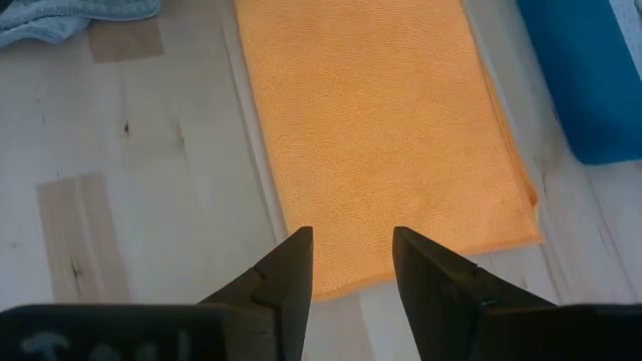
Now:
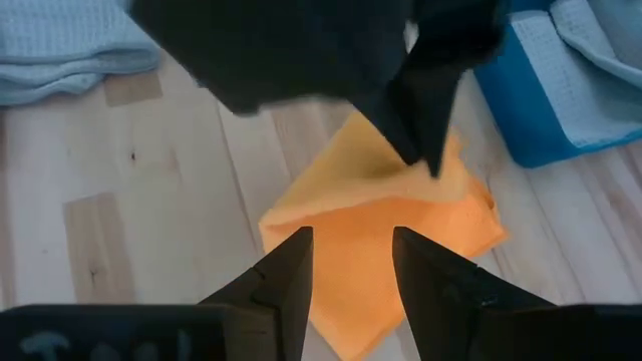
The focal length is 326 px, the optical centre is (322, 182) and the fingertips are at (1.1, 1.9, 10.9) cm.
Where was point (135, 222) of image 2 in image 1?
[129, 211]
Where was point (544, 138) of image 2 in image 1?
[615, 129]
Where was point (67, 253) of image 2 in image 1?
[44, 247]
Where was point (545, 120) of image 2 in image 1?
[622, 104]
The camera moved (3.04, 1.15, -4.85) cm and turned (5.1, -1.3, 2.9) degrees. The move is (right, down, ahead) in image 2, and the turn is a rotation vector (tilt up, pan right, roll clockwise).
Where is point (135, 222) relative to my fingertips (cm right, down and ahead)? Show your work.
Match in image 1: (129, 211)
Lens distortion: small
With the camera's turn undone = (129, 211) rotated by (-5.1, 1.3, -2.9) degrees = (139, 250)
Shift in y = 250 - 222 = 28 px
Pixels from centre = 250 - 182 = 68 px
Depth = (focal length * move down - pixels from centre * move ahead) / shift = (326 * 1.15 - 68 * (-4.85)) / 28 = (374.9 - (-329.8)) / 28 = 704.7 / 28 = 25.2 cm
Right of the camera = (x - centre x) * depth / focal length = (135 - 322) * 25.2 / 326 = -14.5 cm
Down from the camera = (y - centre y) * depth / focal length = (222 - 182) * 25.2 / 326 = 3.1 cm
Offset = (right, down, depth) - fingertips = (-14.5, 3.1, 25.2) - (1.1, 1.9, 10.9) = (-15.6, 1.2, 14.3) cm
Between the fingers? no
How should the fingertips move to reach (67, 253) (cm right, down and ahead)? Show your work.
Match in image 1: (44, 247)
Lens distortion: small
With the camera's turn undone = (44, 247) rotated by (-5.1, 1.3, -2.9) degrees = (55, 290)
Shift in y = 290 - 253 = 37 px
Pixels from centre = 290 - 182 = 108 px
Depth = (focal length * move down - pixels from centre * move ahead) / shift = (326 * 1.15 - 108 * (-4.85)) / 37 = (374.9 - (-523.8)) / 37 = 898.7 / 37 = 24.3 cm
Right of the camera ~ -19.3 cm
Down from the camera ~ 5.4 cm
Offset = (right, down, depth) - fingertips = (-19.3, 5.4, 24.3) - (1.1, 1.9, 10.9) = (-20.4, 3.5, 13.4) cm
Between the fingers? no
